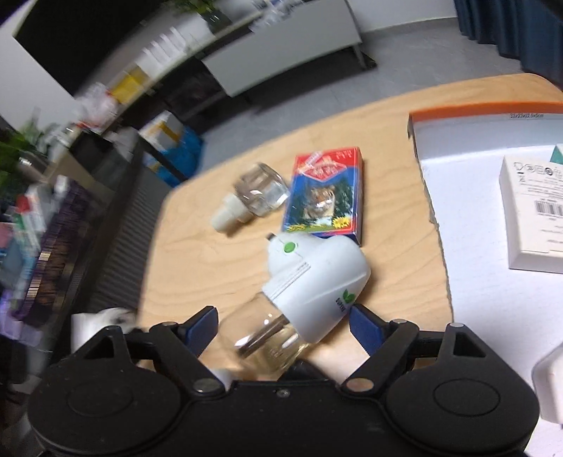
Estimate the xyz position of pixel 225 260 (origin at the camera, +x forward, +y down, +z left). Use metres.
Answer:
(0.247, 0.013, 0.057)

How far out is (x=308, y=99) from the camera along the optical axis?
3.316 ft

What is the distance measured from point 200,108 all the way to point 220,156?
0.29 metres

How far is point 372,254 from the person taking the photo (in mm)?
186

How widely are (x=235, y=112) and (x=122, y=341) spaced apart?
4.547ft

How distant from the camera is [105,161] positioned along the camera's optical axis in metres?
0.49

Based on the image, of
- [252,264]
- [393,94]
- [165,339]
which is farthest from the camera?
[393,94]

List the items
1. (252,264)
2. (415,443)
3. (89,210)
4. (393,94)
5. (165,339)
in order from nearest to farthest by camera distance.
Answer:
(415,443)
(165,339)
(252,264)
(89,210)
(393,94)

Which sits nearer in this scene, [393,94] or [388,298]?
[388,298]

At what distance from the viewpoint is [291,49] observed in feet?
2.61

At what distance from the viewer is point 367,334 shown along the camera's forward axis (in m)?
0.10

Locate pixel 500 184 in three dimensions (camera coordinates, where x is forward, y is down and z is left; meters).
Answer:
(0.152, -0.050, -0.172)

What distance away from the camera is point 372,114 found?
9.94 inches

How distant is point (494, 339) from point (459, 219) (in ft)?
0.29

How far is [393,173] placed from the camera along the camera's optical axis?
0.21 m

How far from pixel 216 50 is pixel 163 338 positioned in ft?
3.79

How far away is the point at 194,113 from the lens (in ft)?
3.57

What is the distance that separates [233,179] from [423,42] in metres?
1.42

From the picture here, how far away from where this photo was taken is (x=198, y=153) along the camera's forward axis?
1126mm

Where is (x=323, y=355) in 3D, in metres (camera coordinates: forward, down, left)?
(0.167, 0.074, -0.026)

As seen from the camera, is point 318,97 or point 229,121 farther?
point 229,121

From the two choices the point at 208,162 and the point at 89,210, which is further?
the point at 208,162

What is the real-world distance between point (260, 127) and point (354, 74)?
1.665 feet
